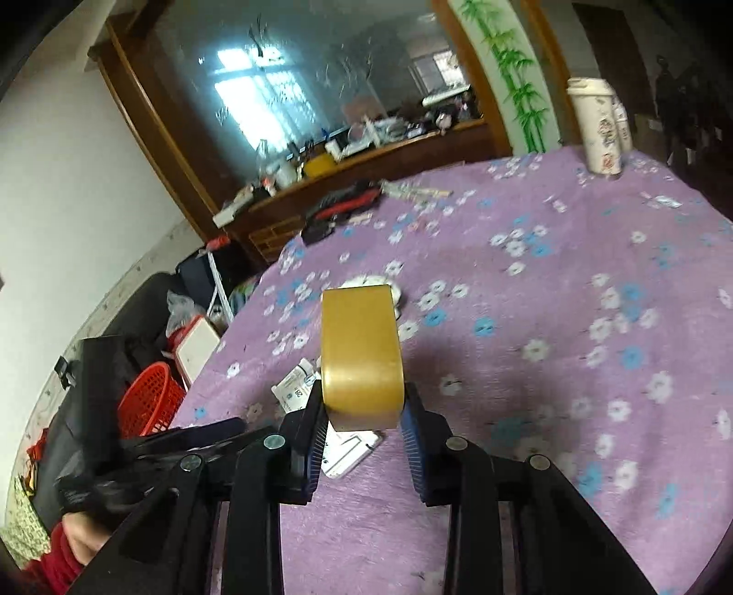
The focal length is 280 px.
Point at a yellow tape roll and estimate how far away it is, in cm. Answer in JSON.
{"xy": [360, 352], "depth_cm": 10.7}
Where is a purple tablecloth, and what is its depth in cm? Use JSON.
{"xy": [549, 320], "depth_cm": 21.3}
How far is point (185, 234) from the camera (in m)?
1.48
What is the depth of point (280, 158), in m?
0.93
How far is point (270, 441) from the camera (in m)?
0.08
